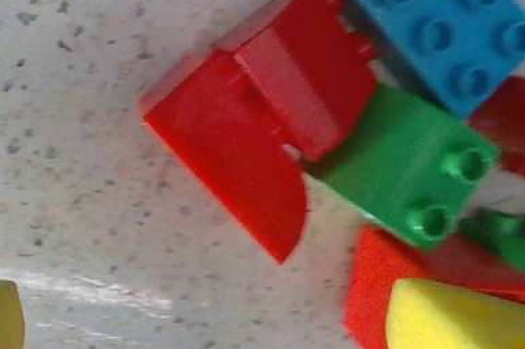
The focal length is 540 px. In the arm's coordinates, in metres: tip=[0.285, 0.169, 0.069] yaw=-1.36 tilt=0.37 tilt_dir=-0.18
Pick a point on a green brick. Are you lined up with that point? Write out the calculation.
Green brick: at (400, 164)
Spot straight below the gripper: (172, 207)
Offset right in the picture ~ 0.053 m
Offset up in the picture ~ 0.016 m
Picture right, in the arm's axes = (cos(yaw), sin(yaw)) = (cos(-1.36), sin(-1.36)) = (0.209, -0.978)
Picture up, in the arm's axes = (-sin(yaw), cos(yaw)) = (0.978, 0.209)
Move = offset right * picture right + offset up * picture up = 0.053 * (0.209, -0.978) + 0.016 * (0.978, 0.209) = (0.027, -0.048) m
Goal = tip + move = (0.285, 0.169) + (0.027, -0.048) = (0.312, 0.121) m
Distance to move = sqrt(0.027**2 + (-0.048)**2) = 0.055 m
Lined up (within 0.02 m)? 0.055 >= 0.02, so no
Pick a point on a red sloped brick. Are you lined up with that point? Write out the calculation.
Red sloped brick: at (258, 118)
Spot straight below the gripper: (172, 207)
Offset right in the picture ~ 0.017 m
Offset up in the picture ~ 0.029 m
Picture right, in the arm's axes = (cos(yaw), sin(yaw)) = (cos(-1.36), sin(-1.36)) = (0.209, -0.978)
Picture up, in the arm's axes = (-sin(yaw), cos(yaw)) = (0.978, 0.209)
Move = offset right * picture right + offset up * picture up = 0.017 * (0.209, -0.978) + 0.029 * (0.978, 0.209) = (0.032, -0.011) m
Goal = tip + move = (0.285, 0.169) + (0.032, -0.011) = (0.317, 0.158) m
Distance to move = sqrt(0.032**2 + (-0.011)**2) = 0.034 m
Lined up (within 0.02 m)? 0.034 >= 0.02, so no
